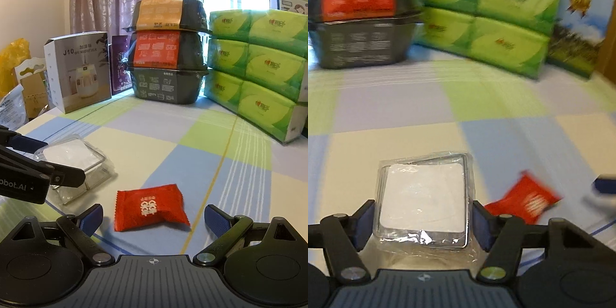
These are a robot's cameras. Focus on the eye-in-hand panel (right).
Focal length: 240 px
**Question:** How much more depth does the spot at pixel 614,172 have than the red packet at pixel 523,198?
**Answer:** 8.0 cm

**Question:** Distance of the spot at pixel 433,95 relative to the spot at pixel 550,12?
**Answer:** 22.9 cm

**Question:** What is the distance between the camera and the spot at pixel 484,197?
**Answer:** 20.9 cm

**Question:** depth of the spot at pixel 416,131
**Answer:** 25.4 cm

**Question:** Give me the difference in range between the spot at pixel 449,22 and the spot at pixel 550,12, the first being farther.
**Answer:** 7.0 cm

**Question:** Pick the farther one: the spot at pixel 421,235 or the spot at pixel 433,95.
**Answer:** the spot at pixel 433,95

